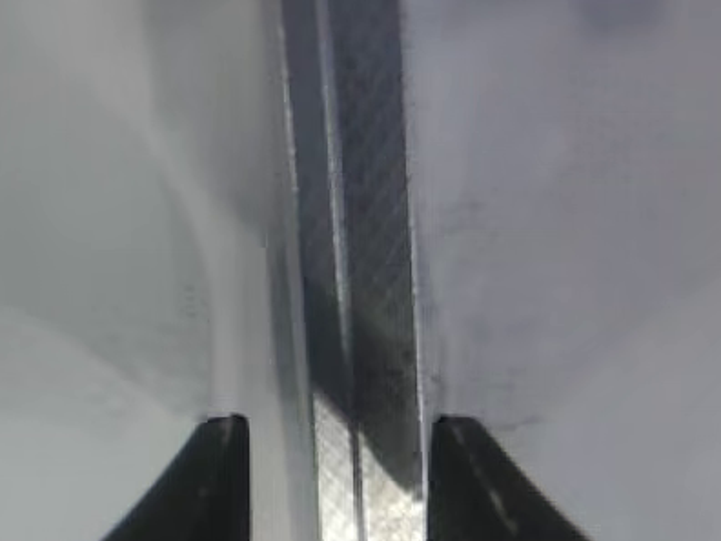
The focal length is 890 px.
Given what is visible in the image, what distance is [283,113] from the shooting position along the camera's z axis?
0.132m

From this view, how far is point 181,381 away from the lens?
141 millimetres

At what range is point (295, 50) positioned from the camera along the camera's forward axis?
0.424 feet

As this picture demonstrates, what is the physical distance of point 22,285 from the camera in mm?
131

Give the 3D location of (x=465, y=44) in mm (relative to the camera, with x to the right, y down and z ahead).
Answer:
(15, -33, 132)

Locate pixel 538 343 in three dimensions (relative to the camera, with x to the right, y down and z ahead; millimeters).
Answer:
(29, 12, 149)

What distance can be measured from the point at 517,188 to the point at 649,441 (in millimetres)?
51

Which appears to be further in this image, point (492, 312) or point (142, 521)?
point (492, 312)

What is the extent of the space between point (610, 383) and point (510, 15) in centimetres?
6.3

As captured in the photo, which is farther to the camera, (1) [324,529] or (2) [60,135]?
(1) [324,529]

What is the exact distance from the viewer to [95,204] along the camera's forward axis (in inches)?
5.19

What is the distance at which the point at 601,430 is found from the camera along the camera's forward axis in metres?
0.154

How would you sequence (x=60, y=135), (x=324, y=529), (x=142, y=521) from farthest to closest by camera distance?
1. (x=324, y=529)
2. (x=60, y=135)
3. (x=142, y=521)

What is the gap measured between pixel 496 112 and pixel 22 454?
0.090 meters

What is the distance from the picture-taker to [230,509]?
0.099 metres

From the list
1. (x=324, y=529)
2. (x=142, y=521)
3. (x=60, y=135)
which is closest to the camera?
(x=142, y=521)

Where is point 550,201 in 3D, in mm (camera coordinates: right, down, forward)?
(30, -11, 142)

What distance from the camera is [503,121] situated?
0.449 feet

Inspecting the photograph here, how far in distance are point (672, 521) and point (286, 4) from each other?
10.9 cm

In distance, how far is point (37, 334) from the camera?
134 millimetres

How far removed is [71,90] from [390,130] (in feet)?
0.154

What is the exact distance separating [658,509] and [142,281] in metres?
0.096

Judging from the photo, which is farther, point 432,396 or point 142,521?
point 432,396
